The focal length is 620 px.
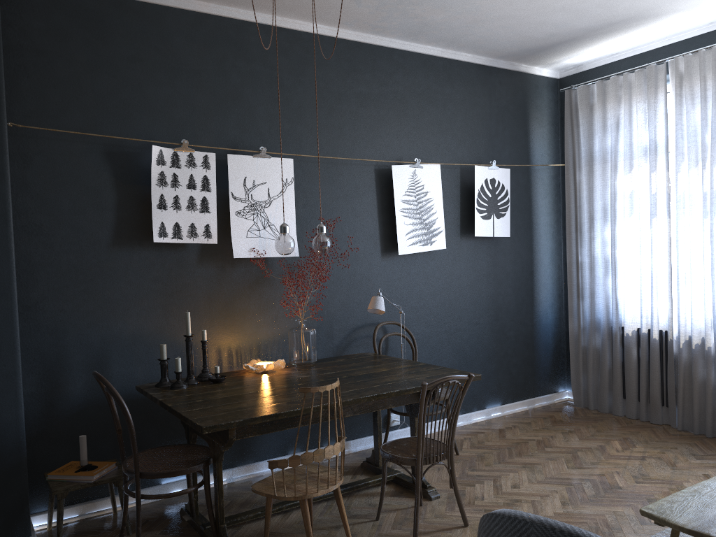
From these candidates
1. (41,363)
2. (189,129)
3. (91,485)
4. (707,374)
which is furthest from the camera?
(707,374)

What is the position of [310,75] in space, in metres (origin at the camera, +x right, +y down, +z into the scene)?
(-0.32, -1.40, 4.26)

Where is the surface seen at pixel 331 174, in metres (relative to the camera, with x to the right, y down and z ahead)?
(-0.19, -0.73, 4.35)

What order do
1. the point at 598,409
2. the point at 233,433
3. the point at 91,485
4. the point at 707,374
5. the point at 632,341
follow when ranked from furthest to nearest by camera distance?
1. the point at 598,409
2. the point at 632,341
3. the point at 707,374
4. the point at 91,485
5. the point at 233,433

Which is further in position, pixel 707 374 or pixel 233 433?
pixel 707 374

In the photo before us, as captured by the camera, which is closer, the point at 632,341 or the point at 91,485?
the point at 91,485

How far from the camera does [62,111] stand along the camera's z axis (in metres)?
3.41

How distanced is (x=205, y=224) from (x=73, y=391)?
1.20 meters

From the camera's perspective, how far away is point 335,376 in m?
3.55

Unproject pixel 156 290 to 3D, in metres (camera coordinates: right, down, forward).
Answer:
(-1.20, 0.07, 3.71)

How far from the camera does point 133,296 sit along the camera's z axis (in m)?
3.63

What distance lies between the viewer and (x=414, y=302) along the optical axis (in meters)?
4.78

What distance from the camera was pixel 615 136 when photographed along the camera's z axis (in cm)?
500

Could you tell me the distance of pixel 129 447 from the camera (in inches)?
143

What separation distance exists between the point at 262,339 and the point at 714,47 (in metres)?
3.70

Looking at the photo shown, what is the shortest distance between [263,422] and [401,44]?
3061mm

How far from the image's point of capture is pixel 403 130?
4699 millimetres

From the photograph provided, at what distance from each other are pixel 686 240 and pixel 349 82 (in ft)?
8.97

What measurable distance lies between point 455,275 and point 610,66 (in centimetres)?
222

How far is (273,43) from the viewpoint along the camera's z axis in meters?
4.10

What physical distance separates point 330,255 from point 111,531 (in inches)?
84.9

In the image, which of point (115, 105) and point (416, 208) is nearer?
point (115, 105)

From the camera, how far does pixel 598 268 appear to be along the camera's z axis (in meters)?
5.24
